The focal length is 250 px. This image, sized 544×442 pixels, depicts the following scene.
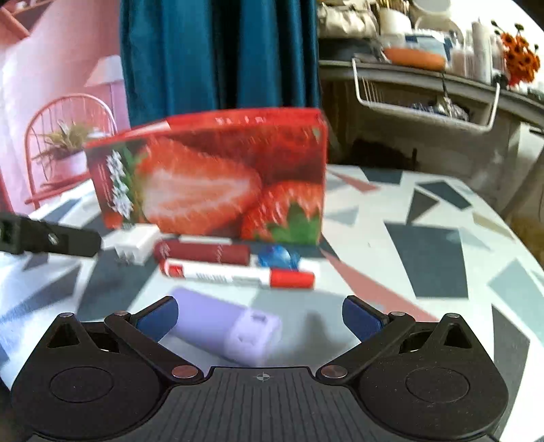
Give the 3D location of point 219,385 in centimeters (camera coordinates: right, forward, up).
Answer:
(-1.0, 5.3, -3.5)

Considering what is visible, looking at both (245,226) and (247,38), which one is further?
(247,38)

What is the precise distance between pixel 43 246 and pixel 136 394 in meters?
0.124

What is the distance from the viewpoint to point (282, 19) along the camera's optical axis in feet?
1.384

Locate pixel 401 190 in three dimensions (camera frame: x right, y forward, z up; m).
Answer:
(0.251, 0.398, 0.083)

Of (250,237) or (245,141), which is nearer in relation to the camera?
(245,141)

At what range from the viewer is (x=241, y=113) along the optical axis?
0.416 metres

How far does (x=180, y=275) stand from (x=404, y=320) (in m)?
0.196

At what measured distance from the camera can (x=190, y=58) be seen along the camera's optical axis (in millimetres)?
448

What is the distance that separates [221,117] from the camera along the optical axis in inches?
16.79

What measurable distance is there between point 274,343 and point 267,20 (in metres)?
0.584

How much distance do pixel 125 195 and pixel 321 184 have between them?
0.775 ft

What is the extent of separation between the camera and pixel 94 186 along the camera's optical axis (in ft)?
0.967

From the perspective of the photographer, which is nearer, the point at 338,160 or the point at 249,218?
the point at 249,218

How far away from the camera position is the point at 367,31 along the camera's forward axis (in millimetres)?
480

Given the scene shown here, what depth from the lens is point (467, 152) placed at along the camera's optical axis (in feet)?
2.403

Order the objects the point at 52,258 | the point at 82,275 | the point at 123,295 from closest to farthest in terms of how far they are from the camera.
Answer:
the point at 123,295 → the point at 82,275 → the point at 52,258

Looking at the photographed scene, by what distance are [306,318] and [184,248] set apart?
0.134m

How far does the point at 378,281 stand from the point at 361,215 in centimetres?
13.3

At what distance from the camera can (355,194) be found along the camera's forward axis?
1.268 feet

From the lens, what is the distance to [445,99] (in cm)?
42.0

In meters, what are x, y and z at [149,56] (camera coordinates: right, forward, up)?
(-0.260, 0.444, 0.427)

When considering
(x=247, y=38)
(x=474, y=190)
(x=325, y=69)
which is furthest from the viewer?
(x=474, y=190)
